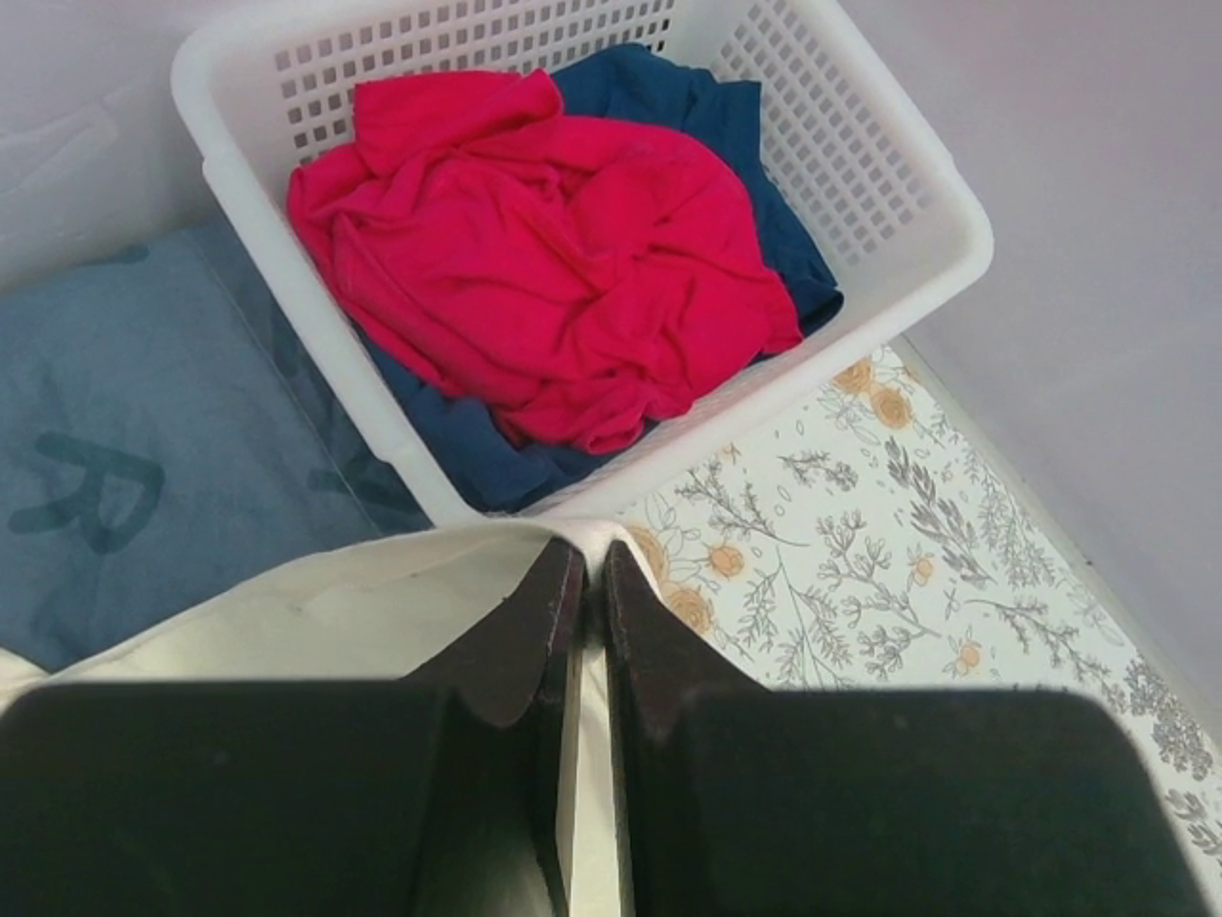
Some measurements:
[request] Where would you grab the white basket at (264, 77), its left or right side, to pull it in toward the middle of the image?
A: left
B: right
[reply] B: right
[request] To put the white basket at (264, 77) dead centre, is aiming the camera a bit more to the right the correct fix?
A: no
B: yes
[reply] A: no
